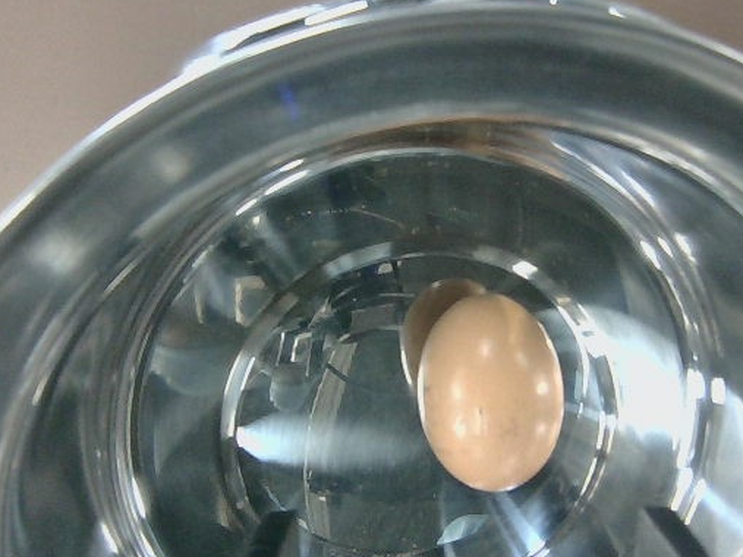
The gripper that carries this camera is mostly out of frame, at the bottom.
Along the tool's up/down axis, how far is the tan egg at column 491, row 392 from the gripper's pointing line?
up by 2.5cm

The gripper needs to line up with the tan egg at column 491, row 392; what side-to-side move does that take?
right by 1.0cm

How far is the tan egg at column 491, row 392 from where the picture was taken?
19.6cm

